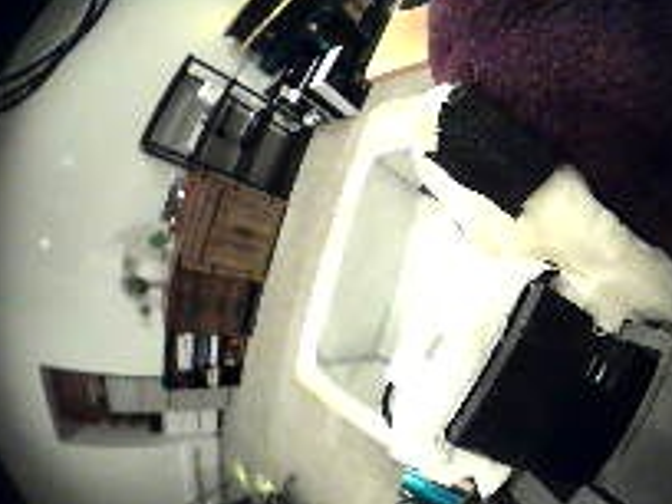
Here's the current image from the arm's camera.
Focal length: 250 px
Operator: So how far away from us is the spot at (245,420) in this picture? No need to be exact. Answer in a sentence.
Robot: The range from the camera to the spot at (245,420) is 8 ft.
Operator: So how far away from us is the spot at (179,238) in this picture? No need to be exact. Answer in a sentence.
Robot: The range from the camera to the spot at (179,238) is 6 ft.
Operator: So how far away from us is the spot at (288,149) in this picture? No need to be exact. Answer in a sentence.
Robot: The range from the camera to the spot at (288,149) is 9 ft.
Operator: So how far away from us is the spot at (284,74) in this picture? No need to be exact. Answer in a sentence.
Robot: The range from the camera to the spot at (284,74) is 7 ft.
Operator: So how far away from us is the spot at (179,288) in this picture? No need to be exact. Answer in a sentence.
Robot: The range from the camera to the spot at (179,288) is 6 ft.
